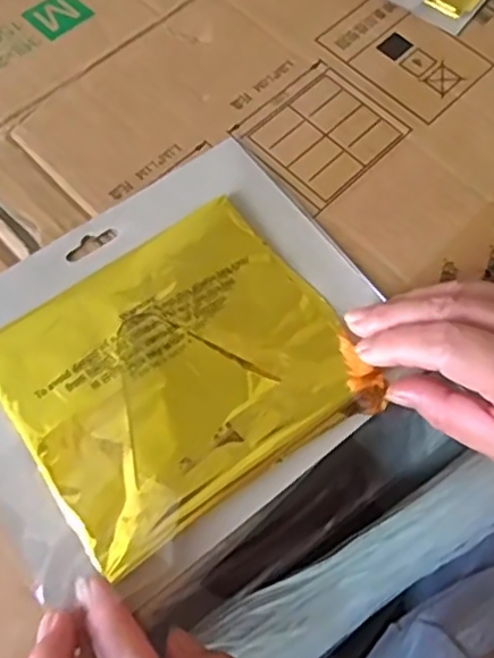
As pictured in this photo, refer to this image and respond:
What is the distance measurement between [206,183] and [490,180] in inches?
6.12

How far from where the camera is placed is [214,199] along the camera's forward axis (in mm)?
354

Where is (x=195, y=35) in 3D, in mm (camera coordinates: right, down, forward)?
(-32, -179, 407)

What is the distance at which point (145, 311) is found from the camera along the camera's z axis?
327mm

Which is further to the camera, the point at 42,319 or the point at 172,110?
the point at 172,110

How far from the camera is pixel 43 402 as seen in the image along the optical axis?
1.034 feet

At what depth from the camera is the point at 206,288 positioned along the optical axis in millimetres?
331

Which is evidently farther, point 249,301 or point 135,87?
point 135,87

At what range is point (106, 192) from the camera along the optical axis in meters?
0.367

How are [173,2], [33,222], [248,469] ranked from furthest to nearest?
[173,2] > [33,222] > [248,469]

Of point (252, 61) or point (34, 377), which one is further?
point (252, 61)

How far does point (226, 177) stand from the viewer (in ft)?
1.203

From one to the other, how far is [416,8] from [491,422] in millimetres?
264

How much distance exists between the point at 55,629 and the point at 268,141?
0.823 feet

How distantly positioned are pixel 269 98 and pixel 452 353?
200 millimetres

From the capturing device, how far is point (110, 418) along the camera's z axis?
0.312 m

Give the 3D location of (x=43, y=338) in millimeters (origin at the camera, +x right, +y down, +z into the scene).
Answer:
(-93, 3, 328)

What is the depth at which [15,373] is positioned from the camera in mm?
323

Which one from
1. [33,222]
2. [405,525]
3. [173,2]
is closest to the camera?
[33,222]

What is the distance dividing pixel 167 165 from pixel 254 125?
0.055m

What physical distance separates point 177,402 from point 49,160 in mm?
156

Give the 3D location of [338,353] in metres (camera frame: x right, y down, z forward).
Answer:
(0.044, 0.011, 0.332)

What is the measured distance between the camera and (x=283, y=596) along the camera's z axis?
464 mm
